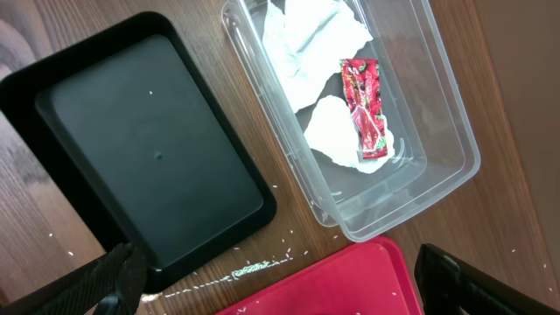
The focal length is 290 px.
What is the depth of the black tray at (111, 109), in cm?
32.4
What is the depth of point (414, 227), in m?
0.434
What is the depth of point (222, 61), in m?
0.353
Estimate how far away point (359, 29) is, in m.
0.378
